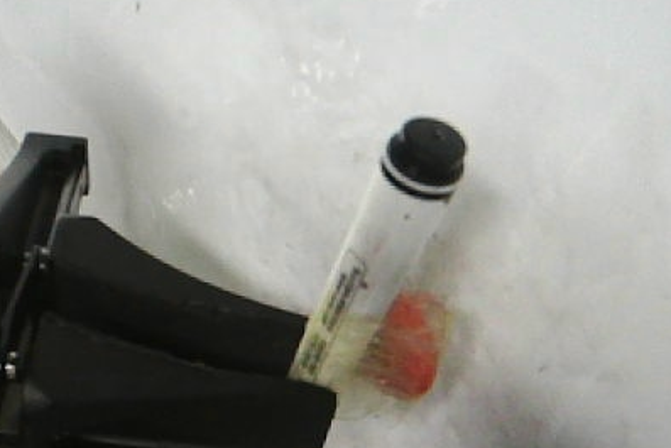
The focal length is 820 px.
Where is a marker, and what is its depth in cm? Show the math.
Location: (406, 200)
Edge pixels: (345, 240), (412, 270)
Size in the image = sqrt((412 - 345)^2 + (270 - 240)^2) = 73 px
Actual size: about 1.6 cm
Depth = focal length * actual size / size in the image = 820 * 1.6 / 73 = 18.0 cm
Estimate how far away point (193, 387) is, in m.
0.188
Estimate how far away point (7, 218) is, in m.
0.210
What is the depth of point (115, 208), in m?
0.323
